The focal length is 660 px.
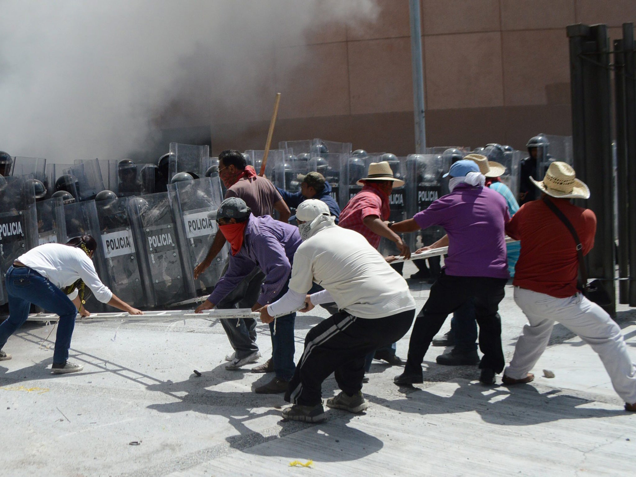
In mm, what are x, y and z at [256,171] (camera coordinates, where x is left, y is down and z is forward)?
(806, -871, 8656)

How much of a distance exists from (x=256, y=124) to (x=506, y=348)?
1299cm

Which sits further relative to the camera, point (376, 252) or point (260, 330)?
point (260, 330)

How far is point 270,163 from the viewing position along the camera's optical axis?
8766 millimetres

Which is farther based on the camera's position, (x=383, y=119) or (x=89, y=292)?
(x=383, y=119)

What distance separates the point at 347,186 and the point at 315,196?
3.34m

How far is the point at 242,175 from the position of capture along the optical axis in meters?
6.05

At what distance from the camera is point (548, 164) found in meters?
9.77

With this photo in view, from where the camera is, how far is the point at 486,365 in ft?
15.1

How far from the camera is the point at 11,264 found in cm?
667

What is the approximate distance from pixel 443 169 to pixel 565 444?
601cm

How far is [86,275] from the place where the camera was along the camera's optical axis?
5121mm

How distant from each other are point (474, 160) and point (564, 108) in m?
12.4

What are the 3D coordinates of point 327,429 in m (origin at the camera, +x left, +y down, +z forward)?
(-0.05, 1.13, 3.91)

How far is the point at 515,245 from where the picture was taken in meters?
5.34

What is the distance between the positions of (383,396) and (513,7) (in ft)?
48.6

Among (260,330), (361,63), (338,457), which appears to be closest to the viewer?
(338,457)

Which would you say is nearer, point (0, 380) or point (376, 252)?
point (376, 252)

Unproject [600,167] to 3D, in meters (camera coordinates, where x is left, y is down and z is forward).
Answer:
(-2.61, -0.66, 6.12)

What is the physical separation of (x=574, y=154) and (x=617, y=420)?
10.1ft

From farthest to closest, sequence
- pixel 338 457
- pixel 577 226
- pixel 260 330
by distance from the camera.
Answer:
pixel 260 330 → pixel 577 226 → pixel 338 457

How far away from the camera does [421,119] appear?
1209 cm

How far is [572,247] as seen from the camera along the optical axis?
166 inches
